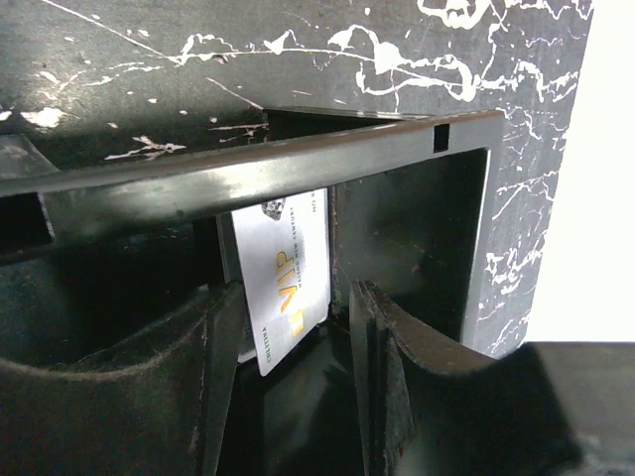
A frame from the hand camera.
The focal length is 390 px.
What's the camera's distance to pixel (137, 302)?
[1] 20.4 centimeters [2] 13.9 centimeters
[2]
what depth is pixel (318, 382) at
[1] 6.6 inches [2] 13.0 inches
[1]
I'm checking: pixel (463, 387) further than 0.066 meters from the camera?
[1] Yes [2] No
[2]
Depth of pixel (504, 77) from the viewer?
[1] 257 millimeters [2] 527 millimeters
[1]
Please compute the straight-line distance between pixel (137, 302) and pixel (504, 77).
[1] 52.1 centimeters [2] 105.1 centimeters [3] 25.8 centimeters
[3]
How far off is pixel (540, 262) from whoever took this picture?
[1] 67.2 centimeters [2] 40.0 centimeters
[2]
